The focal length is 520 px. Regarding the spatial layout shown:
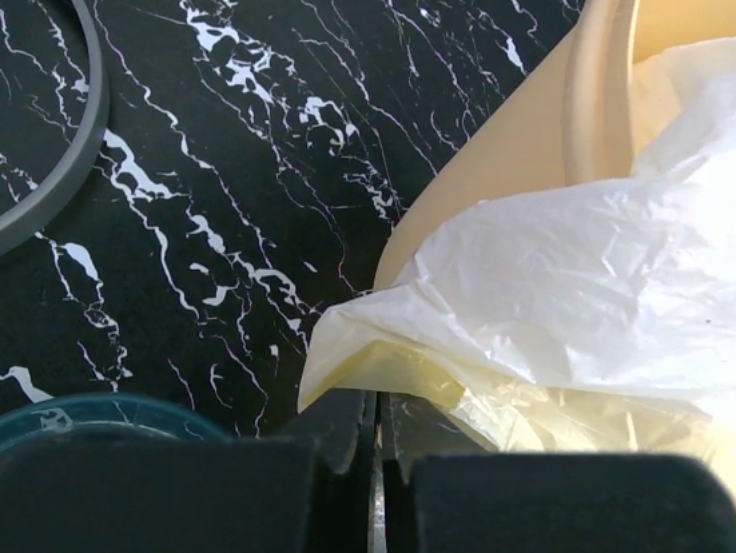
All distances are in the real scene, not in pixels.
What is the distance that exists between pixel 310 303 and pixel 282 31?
7.88 inches

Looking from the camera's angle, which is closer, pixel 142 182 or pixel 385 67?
pixel 142 182

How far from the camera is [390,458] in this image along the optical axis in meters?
0.073

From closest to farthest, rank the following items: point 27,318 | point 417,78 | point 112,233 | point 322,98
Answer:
1. point 27,318
2. point 112,233
3. point 322,98
4. point 417,78

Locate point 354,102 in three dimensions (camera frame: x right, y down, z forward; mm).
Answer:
(-9, -128, 387)

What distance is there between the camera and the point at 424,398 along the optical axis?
10.4 cm

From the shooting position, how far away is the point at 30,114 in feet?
1.035

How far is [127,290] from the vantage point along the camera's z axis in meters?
0.309

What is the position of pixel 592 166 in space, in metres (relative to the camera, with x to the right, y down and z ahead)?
(0.056, -0.027, 0.127)

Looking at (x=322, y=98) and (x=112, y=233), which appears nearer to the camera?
(x=112, y=233)

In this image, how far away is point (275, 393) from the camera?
320 mm

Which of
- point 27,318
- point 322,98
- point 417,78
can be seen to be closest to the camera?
point 27,318

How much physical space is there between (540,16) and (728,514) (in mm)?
522

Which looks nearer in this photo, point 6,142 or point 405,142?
point 6,142

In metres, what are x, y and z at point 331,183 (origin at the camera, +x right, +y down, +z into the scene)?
(-0.025, -0.064, 0.366)

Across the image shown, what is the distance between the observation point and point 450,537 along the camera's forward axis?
0.030 meters

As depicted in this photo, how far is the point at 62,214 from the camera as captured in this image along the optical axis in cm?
30.8

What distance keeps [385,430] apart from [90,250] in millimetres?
277

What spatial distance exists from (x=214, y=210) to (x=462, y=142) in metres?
0.197

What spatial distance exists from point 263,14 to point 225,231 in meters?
0.167

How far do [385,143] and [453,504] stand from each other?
373 mm

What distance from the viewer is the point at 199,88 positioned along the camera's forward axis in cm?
35.2

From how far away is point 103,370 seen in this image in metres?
0.295
